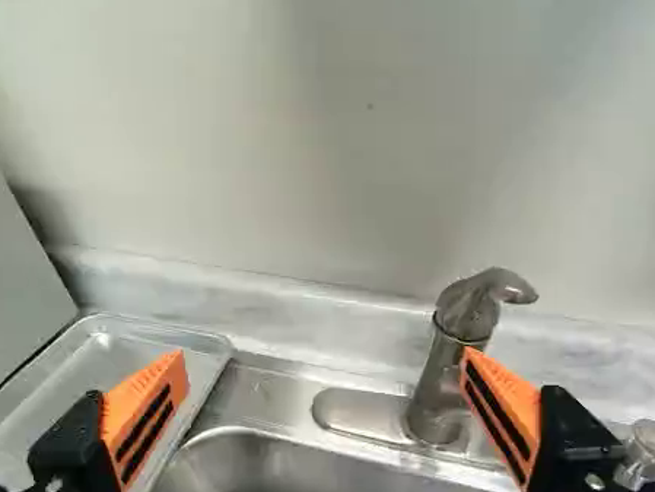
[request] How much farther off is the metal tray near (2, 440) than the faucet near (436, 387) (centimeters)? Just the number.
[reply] 4.8
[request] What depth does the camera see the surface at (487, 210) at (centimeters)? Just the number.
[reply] 34.5
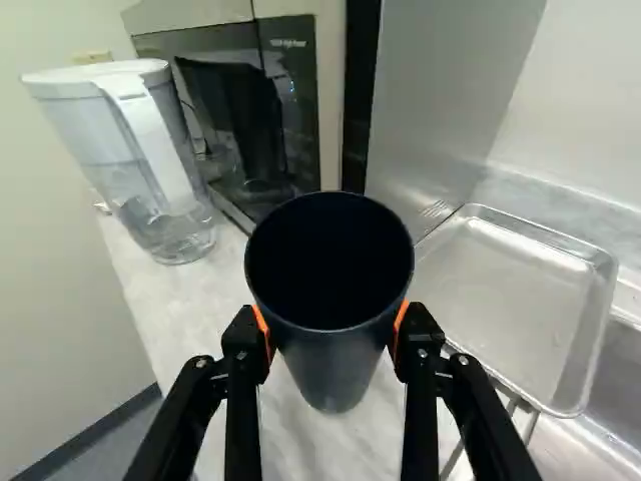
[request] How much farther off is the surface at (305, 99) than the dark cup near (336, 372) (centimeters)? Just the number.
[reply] 4.8
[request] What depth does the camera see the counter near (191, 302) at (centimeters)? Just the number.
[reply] 33.0
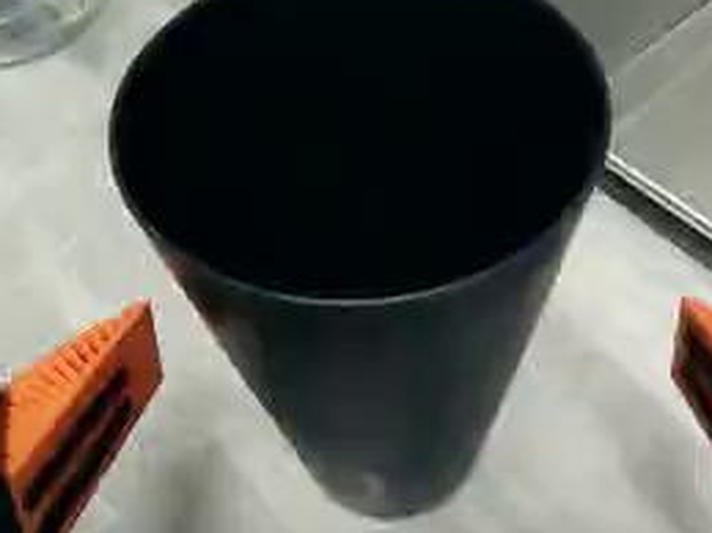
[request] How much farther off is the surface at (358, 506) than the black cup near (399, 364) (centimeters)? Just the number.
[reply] 11.6
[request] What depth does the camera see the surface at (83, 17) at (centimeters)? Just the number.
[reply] 36.8
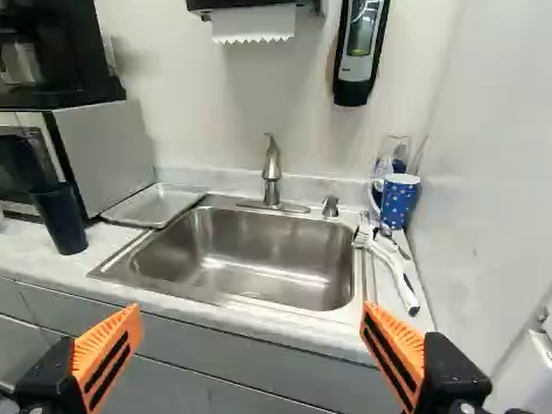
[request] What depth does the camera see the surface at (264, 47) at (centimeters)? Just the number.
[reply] 85.3
